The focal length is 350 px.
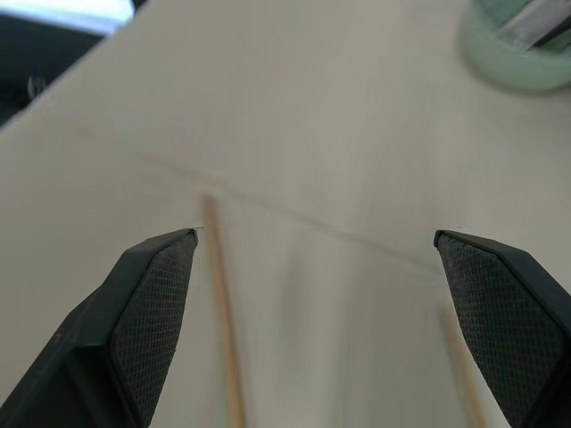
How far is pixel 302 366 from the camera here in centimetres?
20.0

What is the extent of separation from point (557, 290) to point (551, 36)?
371mm

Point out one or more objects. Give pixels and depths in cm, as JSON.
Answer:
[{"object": "outer chopstick", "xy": [222, 311], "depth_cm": 21.2}]

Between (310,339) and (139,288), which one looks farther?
(310,339)

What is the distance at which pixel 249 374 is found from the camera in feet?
0.640

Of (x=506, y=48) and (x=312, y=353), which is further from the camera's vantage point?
(x=506, y=48)

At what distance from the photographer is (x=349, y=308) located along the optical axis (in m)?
0.219

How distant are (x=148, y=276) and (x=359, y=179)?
0.220 meters

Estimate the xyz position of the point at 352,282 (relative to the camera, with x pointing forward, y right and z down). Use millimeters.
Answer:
(228, 43, 44)

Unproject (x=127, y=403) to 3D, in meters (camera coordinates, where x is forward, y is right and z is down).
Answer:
(0.062, -0.029, 0.034)

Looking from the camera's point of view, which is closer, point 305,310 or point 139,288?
point 139,288

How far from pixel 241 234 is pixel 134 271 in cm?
17.0

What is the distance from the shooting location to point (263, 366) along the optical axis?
19.8 cm

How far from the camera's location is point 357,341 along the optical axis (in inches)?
8.21

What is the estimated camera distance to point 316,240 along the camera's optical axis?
0.242 metres

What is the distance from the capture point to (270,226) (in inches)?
9.64

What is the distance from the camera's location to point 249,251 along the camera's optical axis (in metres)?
0.234
